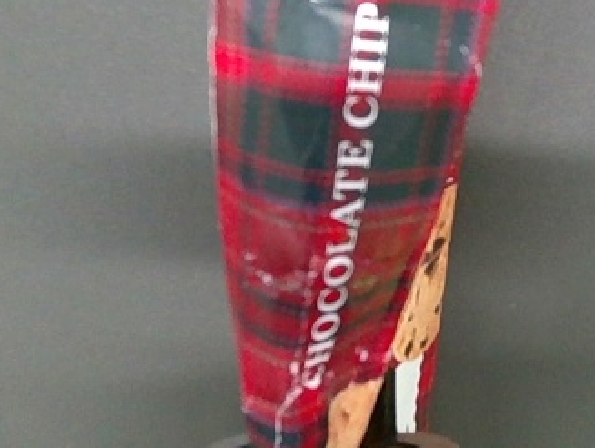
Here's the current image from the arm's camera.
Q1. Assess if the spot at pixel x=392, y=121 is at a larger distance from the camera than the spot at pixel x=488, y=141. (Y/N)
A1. N

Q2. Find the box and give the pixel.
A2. x=355, y=86

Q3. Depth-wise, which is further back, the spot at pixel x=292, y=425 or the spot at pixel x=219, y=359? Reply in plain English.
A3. Comparing the spot at pixel x=292, y=425 with the spot at pixel x=219, y=359, the object at greater depth is the spot at pixel x=219, y=359.

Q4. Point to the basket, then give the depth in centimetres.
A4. The camera can't see the basket from here.

